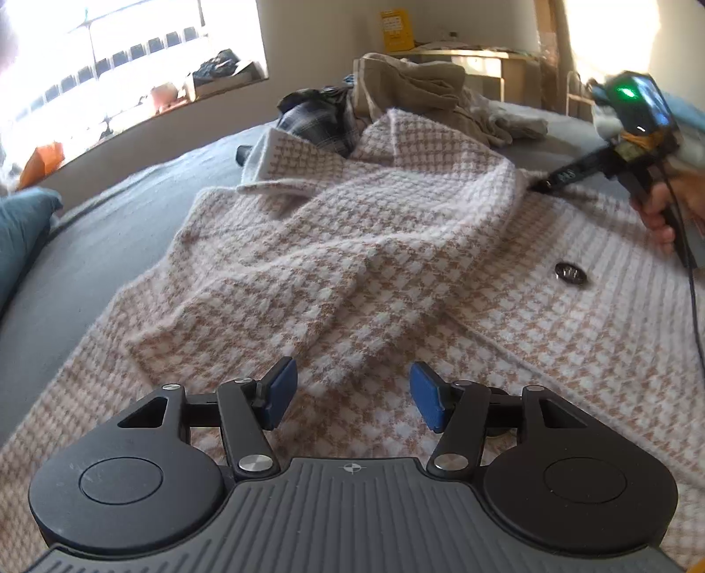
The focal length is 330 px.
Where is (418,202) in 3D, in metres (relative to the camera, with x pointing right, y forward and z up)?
(0.057, 0.281, 0.077)

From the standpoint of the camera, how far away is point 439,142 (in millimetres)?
336

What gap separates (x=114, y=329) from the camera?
0.703 ft

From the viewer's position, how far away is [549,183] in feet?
0.94

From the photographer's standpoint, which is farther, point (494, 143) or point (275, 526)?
point (494, 143)

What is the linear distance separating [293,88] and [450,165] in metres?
1.51

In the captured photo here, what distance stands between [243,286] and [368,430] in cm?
11.3

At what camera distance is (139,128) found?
1.11 meters

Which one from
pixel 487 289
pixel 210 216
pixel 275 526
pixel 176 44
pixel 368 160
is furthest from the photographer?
pixel 176 44

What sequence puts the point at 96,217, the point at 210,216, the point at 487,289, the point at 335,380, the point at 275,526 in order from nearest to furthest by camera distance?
the point at 275,526 < the point at 335,380 < the point at 487,289 < the point at 210,216 < the point at 96,217

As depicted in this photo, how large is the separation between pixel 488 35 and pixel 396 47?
577 mm

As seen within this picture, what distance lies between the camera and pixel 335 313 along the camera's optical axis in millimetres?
180

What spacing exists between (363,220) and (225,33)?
80.99 inches

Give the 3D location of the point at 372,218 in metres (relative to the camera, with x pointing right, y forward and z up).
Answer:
(0.015, 0.262, 0.058)

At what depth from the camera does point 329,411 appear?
6.10 inches

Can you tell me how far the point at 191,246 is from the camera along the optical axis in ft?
0.96

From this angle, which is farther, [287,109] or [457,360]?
[287,109]

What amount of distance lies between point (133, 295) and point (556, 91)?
1.91 meters

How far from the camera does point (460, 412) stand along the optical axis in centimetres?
8.2

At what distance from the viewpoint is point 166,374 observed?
0.16 metres

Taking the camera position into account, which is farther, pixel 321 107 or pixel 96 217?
pixel 96 217

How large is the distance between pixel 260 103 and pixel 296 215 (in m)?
1.49

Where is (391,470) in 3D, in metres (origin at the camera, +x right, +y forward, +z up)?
(0.008, 0.061, -0.037)
